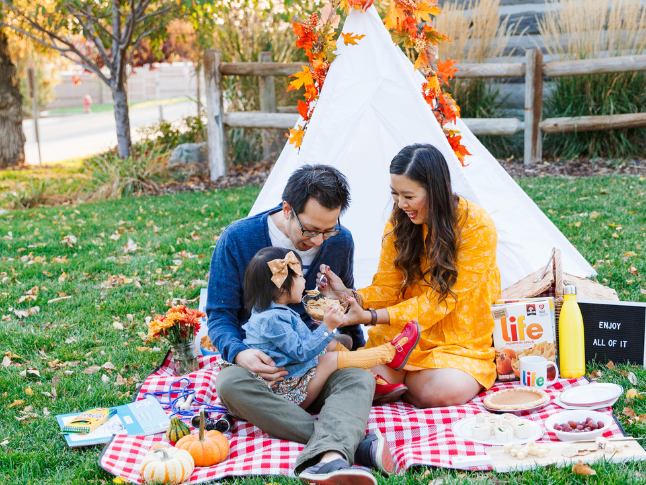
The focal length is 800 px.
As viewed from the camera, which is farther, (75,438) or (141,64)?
(141,64)

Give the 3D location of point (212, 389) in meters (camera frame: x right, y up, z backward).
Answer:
(-0.50, -0.66, -3.67)

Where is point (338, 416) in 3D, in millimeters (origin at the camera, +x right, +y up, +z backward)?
(56, -625, -2933)

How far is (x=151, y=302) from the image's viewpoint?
16.3 ft

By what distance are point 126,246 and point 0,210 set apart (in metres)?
3.21

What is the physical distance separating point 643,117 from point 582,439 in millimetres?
5947

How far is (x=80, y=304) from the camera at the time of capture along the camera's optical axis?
501 cm

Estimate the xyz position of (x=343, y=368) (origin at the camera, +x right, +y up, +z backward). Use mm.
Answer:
(83, -504, -3249)

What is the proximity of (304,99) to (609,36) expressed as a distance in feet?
17.4

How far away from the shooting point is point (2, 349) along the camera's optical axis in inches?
168

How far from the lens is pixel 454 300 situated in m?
3.50

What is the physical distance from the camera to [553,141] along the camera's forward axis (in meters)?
8.77

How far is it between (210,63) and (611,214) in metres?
4.78

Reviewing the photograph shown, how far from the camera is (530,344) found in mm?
3740

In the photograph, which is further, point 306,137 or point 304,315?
point 306,137

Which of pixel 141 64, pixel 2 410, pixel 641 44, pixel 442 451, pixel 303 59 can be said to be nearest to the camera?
pixel 442 451

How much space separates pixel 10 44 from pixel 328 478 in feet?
37.3

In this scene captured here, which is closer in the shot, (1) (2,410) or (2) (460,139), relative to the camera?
(1) (2,410)

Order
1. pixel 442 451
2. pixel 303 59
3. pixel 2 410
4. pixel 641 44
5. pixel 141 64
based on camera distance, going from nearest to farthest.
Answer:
pixel 442 451, pixel 2 410, pixel 641 44, pixel 303 59, pixel 141 64

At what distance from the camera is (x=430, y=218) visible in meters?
3.41

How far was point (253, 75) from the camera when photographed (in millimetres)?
9384

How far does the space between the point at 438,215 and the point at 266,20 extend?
7621 millimetres

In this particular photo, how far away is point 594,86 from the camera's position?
848 centimetres
